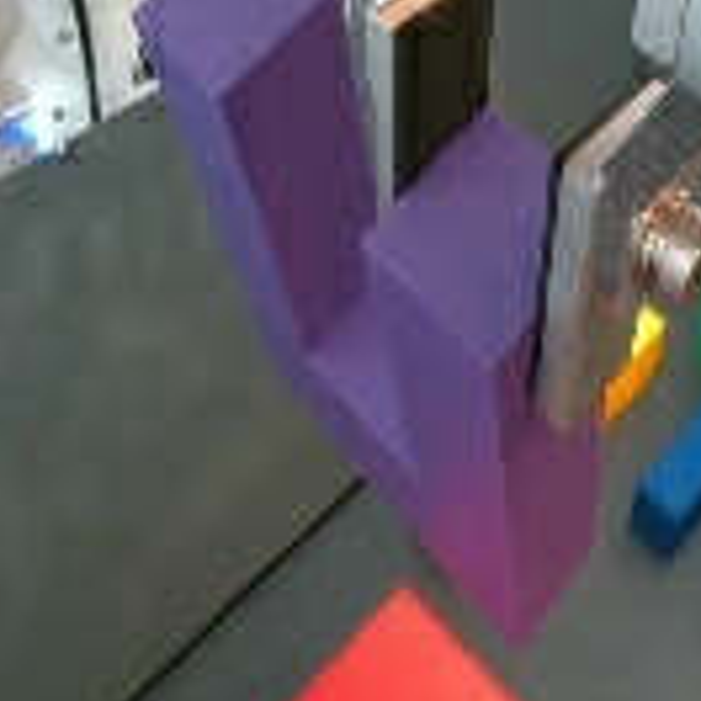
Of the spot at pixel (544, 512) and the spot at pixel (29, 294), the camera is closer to the spot at pixel (544, 512).
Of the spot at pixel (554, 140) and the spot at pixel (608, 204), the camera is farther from the spot at pixel (554, 140).
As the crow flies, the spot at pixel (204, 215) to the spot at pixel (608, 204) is 39.9 cm.
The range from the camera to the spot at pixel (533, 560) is 18.2 cm.
